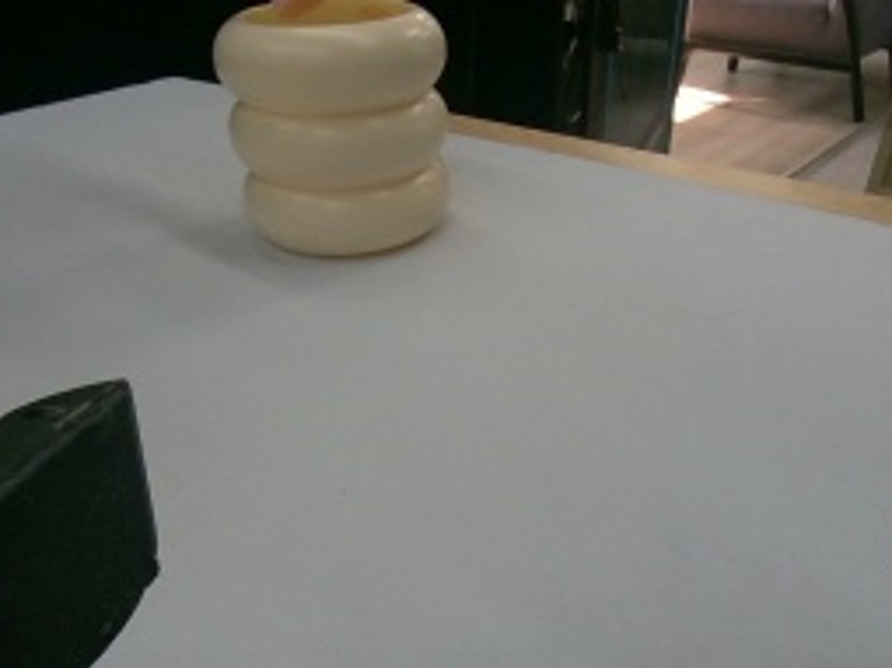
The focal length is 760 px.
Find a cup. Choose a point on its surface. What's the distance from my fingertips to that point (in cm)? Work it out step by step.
Where the fingertips would meet: at (531, 463), depth ≈ 11.2 cm
Cup: at (337, 127), depth ≈ 32.2 cm
Forward = object depth − fingertip depth = 32.2 − 11.2 = 21.0 cm
Right of the fingertips ≈ -6.5 cm
Down from the fingertips ≈ -13.0 cm
Straight-line distance = √(forward² + right² + down²) = √(21.0² + (-6.5)² + (-13.0)²) = 25.5 cm
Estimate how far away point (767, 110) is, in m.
3.15
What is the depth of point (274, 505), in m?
0.22
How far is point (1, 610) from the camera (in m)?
0.06
